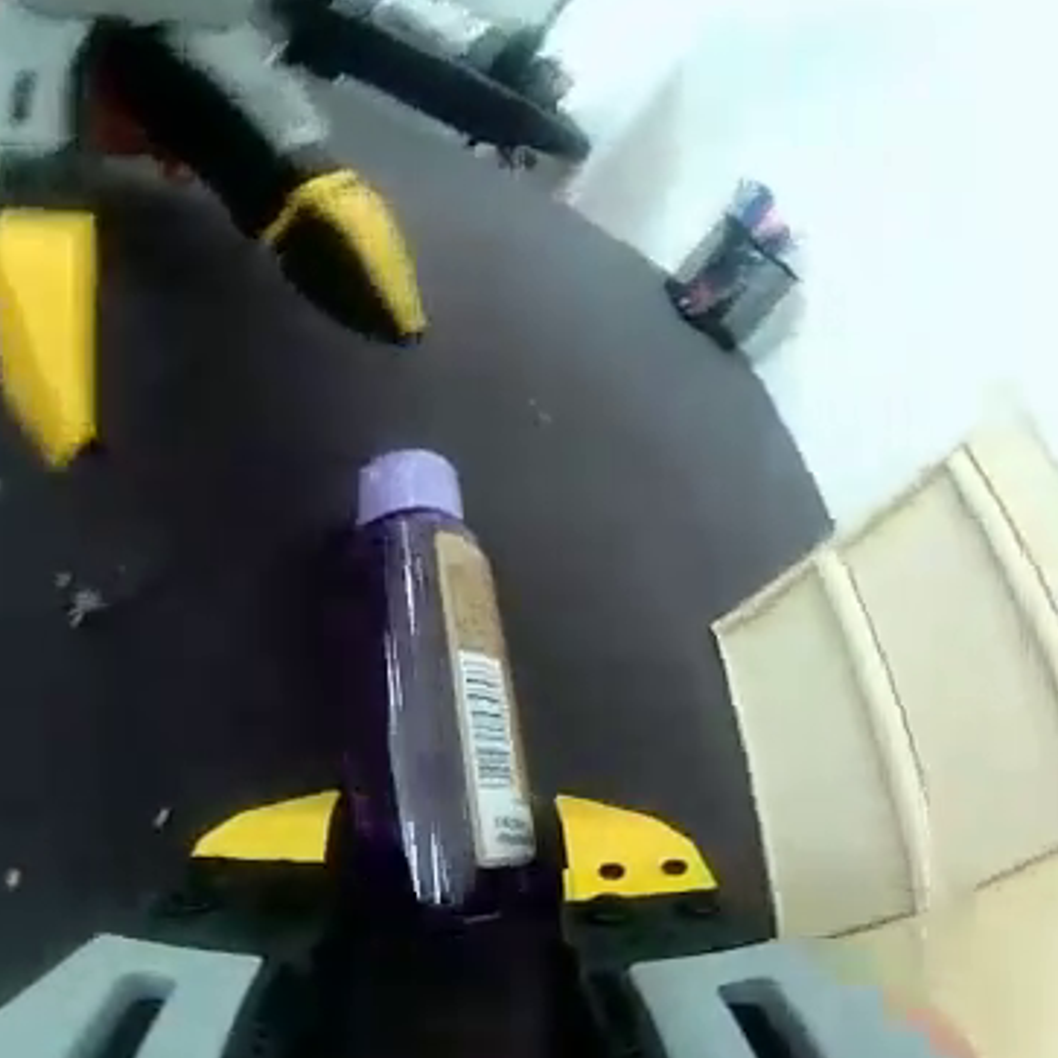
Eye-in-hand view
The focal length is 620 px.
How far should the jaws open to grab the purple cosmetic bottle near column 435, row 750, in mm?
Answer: 29 mm
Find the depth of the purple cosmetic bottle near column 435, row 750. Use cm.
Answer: 10.5 cm
